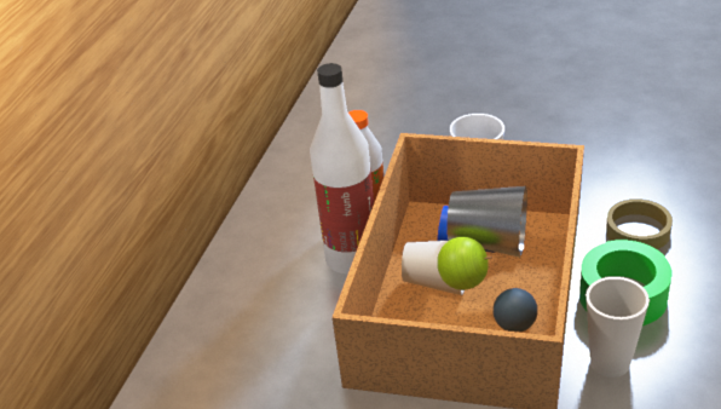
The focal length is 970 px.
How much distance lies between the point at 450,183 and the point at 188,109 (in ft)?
1.362

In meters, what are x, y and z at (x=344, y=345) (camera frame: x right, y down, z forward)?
(-0.019, 0.165, 1.128)

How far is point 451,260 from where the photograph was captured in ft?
3.853

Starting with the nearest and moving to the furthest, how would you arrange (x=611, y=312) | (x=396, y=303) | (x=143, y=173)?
1. (x=611, y=312)
2. (x=396, y=303)
3. (x=143, y=173)

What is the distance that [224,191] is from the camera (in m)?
1.648

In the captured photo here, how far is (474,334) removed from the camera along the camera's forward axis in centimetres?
106.6

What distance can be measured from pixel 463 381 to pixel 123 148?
0.556m

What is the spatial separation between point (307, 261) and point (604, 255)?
410 mm

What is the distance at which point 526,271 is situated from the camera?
1.309 m

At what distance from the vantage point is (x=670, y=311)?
1229 millimetres

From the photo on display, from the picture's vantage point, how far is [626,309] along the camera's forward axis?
1.145 m

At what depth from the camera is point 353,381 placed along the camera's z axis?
1.165 meters

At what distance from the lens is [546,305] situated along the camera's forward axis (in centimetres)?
125.4

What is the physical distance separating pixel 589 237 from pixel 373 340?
16.17 inches

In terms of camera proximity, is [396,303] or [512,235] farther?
[396,303]

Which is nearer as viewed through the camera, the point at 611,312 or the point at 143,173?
the point at 611,312

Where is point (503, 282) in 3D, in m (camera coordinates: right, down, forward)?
(0.193, 0.105, 1.296)

